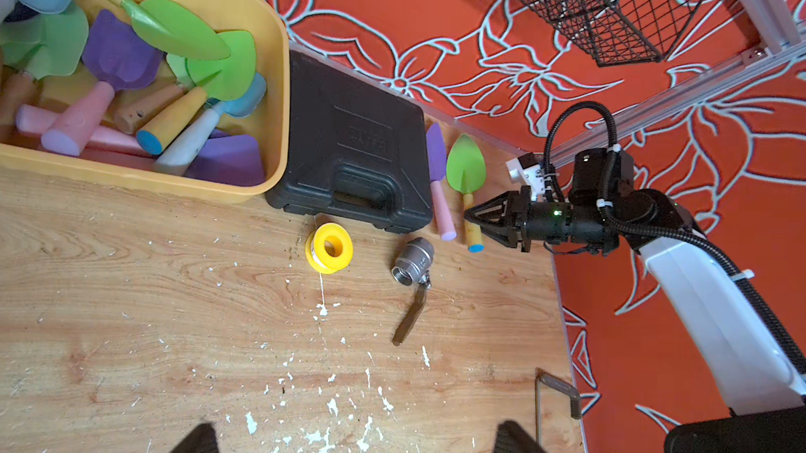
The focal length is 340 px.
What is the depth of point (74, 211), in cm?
32.7
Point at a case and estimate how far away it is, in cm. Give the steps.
Pixel: (351, 124)
Edge pixels: (345, 217), (371, 84)
Size in the image = √((371 − 345)² + (217 − 84)²) = 136 px
Real size ≈ 19.1 cm
Distance from the camera = focal length × real size / size in the image = 340 × 19.1 / 136 = 47.8 cm
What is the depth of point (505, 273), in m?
0.646
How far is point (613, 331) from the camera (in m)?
0.696
